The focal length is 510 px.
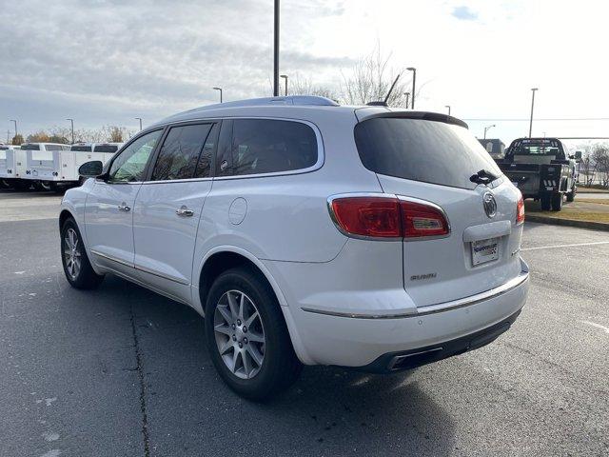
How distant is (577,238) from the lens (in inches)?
404

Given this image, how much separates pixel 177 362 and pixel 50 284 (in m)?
2.90

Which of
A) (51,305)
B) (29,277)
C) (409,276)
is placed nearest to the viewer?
(409,276)

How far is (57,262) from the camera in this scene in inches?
278

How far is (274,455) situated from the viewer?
2666 mm

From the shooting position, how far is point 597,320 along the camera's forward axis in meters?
4.89

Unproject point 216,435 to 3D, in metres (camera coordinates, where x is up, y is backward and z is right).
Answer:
(-1.15, -2.84, -0.49)

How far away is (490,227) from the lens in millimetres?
3049

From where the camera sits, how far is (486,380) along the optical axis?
356cm

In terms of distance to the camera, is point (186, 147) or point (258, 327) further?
point (186, 147)

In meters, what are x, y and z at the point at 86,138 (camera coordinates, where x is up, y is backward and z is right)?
(10.87, -61.88, -26.41)

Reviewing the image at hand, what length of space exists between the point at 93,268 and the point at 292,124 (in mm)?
3134

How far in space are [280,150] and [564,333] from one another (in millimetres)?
3107

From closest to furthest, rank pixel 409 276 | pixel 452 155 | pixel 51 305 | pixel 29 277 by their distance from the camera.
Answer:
pixel 409 276 < pixel 452 155 < pixel 51 305 < pixel 29 277

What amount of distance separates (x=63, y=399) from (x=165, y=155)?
1.96 m

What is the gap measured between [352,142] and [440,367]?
190 centimetres

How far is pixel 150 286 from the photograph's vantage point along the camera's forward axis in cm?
423

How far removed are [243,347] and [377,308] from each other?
107 cm

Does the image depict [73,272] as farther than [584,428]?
Yes

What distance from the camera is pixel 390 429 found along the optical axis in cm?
294

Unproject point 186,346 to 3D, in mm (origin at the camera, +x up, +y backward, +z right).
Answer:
(-944, -4109, -944)

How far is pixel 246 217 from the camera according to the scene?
3.08 m

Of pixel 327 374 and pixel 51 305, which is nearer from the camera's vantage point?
pixel 327 374
